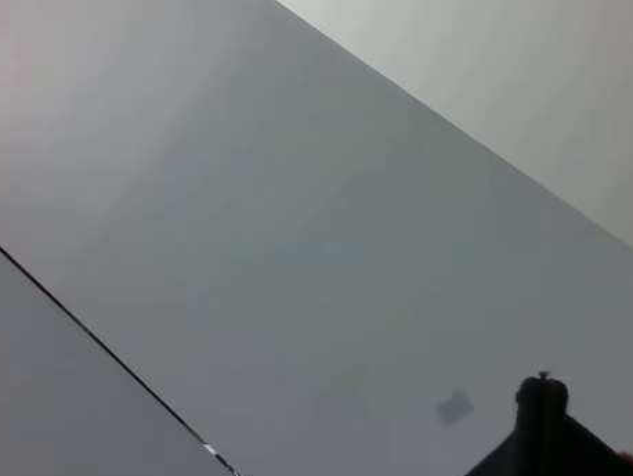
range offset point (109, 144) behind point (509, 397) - 13.0 cm.
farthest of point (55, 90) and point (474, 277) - Point (55, 90).
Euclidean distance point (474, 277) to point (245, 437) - 26.3 cm.
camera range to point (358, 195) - 74.6 cm.
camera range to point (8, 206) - 88.1 cm.
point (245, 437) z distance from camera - 79.0 cm.
